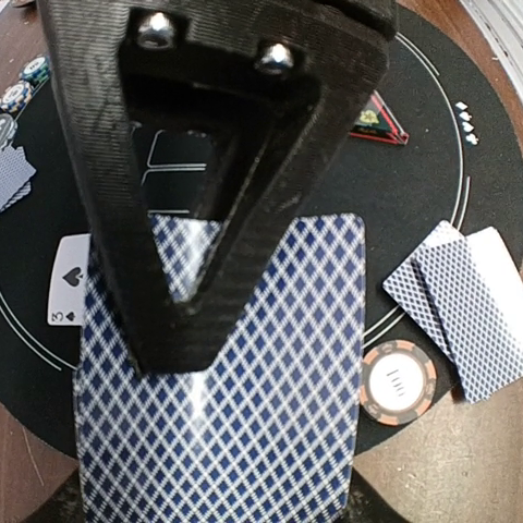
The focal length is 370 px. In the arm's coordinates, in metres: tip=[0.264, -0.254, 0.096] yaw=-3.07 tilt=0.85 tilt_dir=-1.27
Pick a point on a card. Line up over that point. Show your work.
Card: pixel (68, 280)
Spot straight below the gripper: (216, 462)
Error right in the picture ≈ -0.117 m
Error up in the picture ≈ 0.094 m
Picture right, in the arm's axes = (cos(yaw), sin(yaw)) = (cos(-3.07), sin(-3.07)) = (-0.997, -0.072)
Picture up, in the arm's axes = (-sin(yaw), cos(yaw)) = (0.072, -0.997)
Move = error right · picture right + error up · picture up = -0.117 · (-0.997, -0.072) + 0.094 · (0.072, -0.997) = (0.123, -0.085) m
Target = tip + move = (0.264, -0.254) + (0.123, -0.085) = (0.387, -0.339) m
Length of the move = √(0.123² + (-0.085)²) = 0.150 m
Lined up before the move (within 0.02 m)? 0.150 ≥ 0.02, so no
